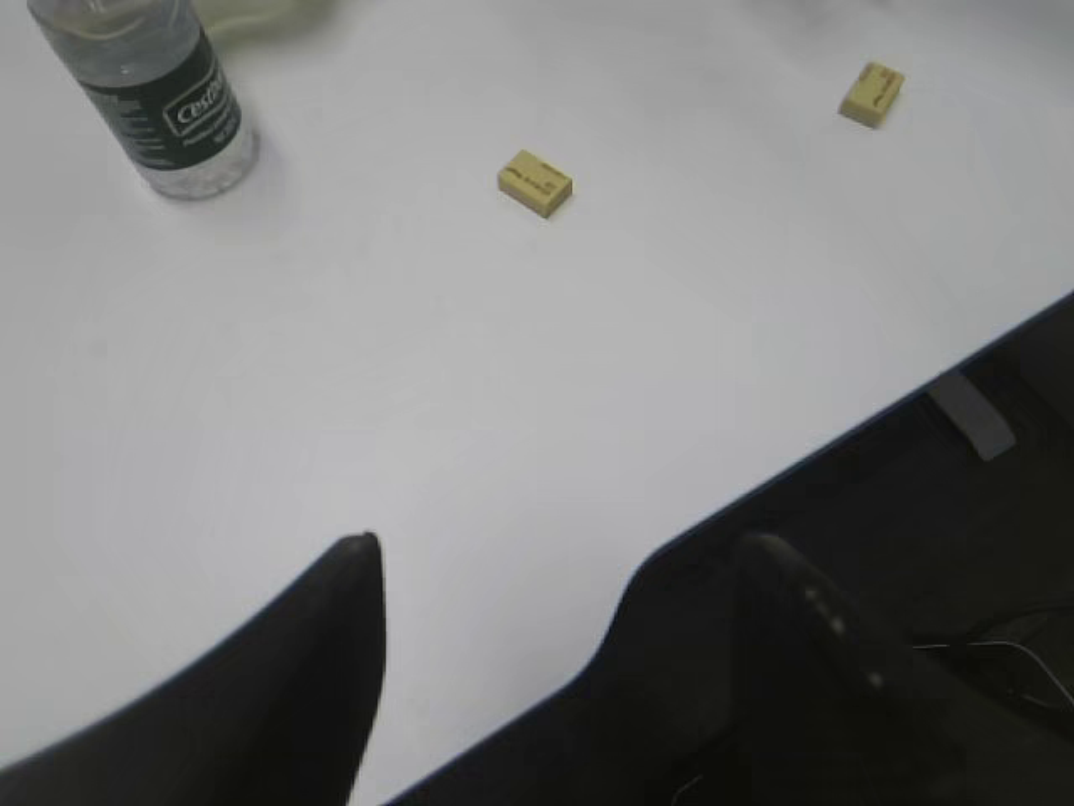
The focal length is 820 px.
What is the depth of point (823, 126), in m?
0.428
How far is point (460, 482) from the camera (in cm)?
34.1
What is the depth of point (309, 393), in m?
0.361
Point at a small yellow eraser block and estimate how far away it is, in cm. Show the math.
Pixel: (531, 180)
Edge pixels: (507, 166), (563, 201)
Size in pixels = sqrt((563 - 507)^2 + (201 - 166)^2) = 66 px
Actual size ≈ 3.3 cm
Distance from the camera = focal length * actual size / size in pixels = 820 * 3.3 / 66 = 41.0 cm
